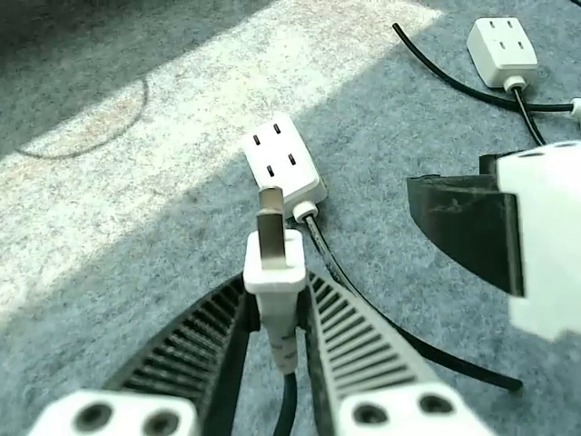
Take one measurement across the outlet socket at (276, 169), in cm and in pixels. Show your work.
Actual size ≈ 3.0 cm
Edges: (255, 180), (308, 153)
Size in pixels = √((308 - 255)² + (180 - 153)²) = 59 px
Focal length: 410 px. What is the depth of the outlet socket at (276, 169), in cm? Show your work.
Distance = focal length × actual size / size in pixels = 410 × 3.0 / 59 = 20.8 cm
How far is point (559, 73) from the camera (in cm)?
27.3
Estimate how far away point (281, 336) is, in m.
0.122
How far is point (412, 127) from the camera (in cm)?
24.5
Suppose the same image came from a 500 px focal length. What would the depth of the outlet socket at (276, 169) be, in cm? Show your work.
Distance = focal length × actual size / size in pixels = 500 × 3.0 / 59 = 25.4 cm
